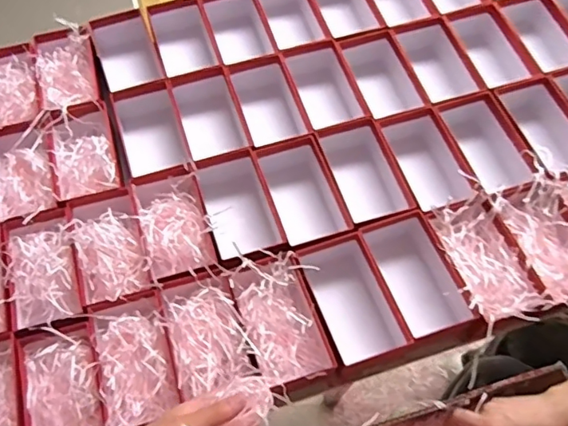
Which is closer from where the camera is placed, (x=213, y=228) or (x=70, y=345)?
(x=70, y=345)

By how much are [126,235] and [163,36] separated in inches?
15.23

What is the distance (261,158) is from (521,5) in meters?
0.503

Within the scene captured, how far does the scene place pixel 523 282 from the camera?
2.144 ft

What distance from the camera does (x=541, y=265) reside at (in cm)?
68.8

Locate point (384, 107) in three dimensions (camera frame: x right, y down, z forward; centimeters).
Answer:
(15.5, -16.3, 87.2)

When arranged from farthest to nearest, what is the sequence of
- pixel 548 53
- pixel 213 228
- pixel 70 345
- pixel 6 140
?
pixel 548 53 > pixel 6 140 > pixel 213 228 > pixel 70 345

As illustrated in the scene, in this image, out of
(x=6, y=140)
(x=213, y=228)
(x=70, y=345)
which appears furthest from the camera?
(x=6, y=140)

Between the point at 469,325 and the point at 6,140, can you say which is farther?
the point at 6,140

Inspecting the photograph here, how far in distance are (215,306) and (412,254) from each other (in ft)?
0.903

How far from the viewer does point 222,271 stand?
2.120 ft

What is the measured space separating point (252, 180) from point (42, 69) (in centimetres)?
37.0

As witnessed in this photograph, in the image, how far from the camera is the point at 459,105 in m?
0.800

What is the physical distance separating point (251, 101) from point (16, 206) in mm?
384

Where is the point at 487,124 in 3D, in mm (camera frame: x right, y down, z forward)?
(299, -128, 831)

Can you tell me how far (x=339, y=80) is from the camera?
886 millimetres

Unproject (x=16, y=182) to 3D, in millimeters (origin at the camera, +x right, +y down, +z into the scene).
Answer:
(-380, -43, 730)

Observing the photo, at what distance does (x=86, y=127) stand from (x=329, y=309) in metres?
0.446

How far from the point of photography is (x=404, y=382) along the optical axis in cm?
136.0

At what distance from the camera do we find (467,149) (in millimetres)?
837

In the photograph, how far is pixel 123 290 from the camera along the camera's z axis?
2.107ft

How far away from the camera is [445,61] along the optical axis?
906 mm

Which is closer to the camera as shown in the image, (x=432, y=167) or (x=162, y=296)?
(x=162, y=296)
